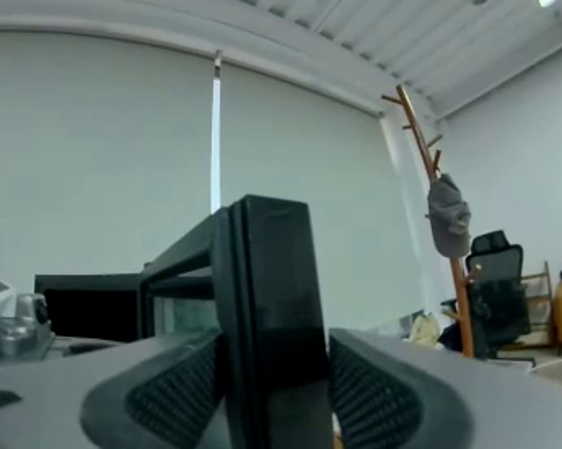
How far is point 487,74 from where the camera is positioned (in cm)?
201.9

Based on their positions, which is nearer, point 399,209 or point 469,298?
point 469,298

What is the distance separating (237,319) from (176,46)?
6.125ft

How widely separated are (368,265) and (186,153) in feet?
4.744

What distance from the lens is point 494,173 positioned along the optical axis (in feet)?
7.329

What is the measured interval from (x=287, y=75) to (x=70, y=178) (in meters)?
1.646

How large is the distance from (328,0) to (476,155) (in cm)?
236.7

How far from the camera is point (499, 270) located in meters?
1.651

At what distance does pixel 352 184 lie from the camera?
187.2cm

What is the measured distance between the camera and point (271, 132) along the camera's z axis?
158.6 centimetres

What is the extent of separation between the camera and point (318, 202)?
1.643 meters

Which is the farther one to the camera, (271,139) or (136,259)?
(271,139)

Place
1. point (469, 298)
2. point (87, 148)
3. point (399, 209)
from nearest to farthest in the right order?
1. point (469, 298)
2. point (87, 148)
3. point (399, 209)

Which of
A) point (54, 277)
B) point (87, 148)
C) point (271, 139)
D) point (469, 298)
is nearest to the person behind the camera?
point (54, 277)

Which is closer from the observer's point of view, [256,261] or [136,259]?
[256,261]

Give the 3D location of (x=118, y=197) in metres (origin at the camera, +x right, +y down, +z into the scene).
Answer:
(-0.777, -0.119, 1.040)

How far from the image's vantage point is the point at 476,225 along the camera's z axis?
242.0 cm

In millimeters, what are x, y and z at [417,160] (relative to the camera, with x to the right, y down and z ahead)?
(1324, -606, 2146)

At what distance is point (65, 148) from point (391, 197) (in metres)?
2.367

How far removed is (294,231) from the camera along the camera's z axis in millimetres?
106

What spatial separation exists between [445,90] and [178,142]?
306.6 cm

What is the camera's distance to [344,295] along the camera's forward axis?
62.11 inches

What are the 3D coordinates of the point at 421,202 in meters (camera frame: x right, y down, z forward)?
(1.283, -0.187, 2.072)
